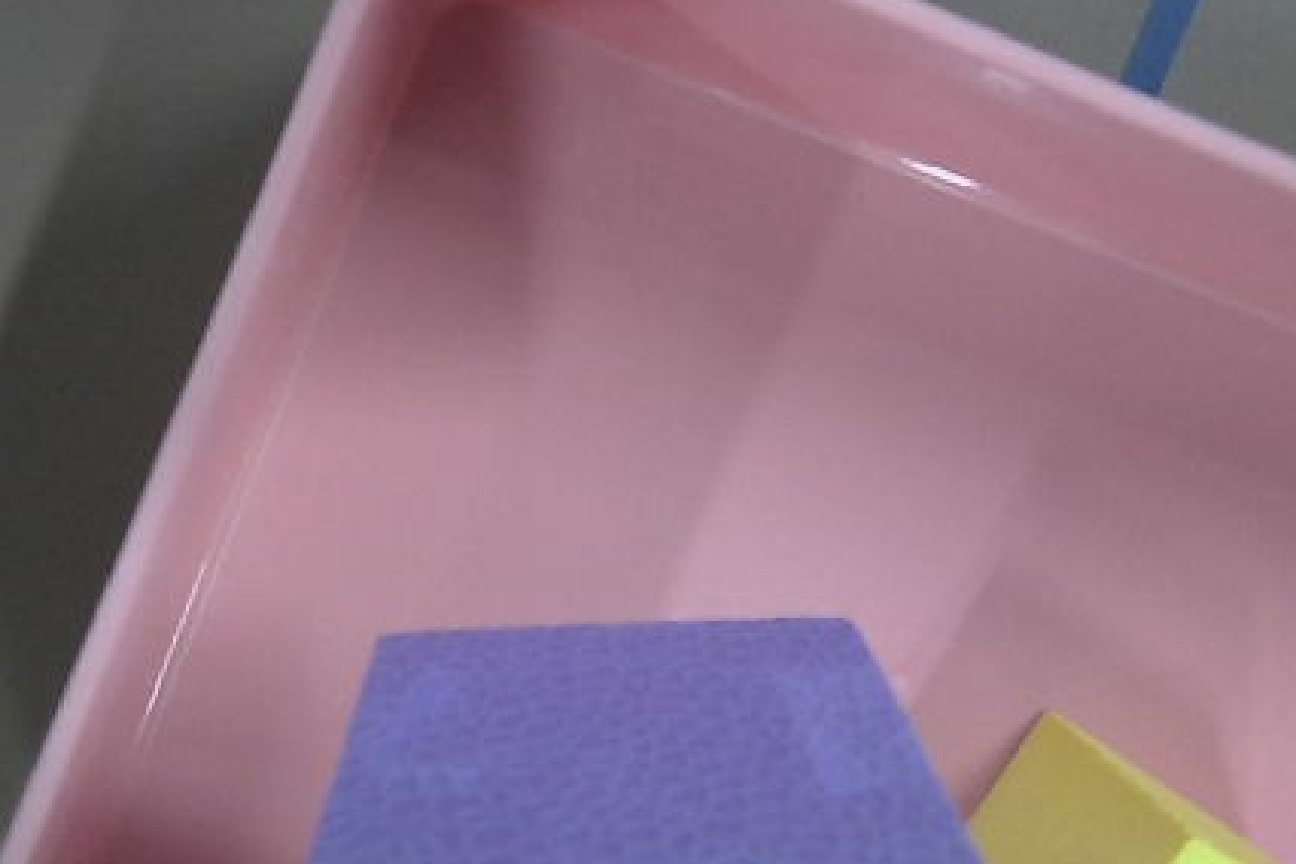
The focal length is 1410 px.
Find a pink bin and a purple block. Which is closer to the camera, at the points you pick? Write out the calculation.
Pink bin: pixel (686, 275), depth ≈ 30.8 cm
Purple block: pixel (616, 801), depth ≈ 11.6 cm
Comparison: 11.6 < 30.8
Closer to the camera: purple block
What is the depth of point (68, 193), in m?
0.298
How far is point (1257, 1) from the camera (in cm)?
31.8
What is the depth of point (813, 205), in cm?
30.9
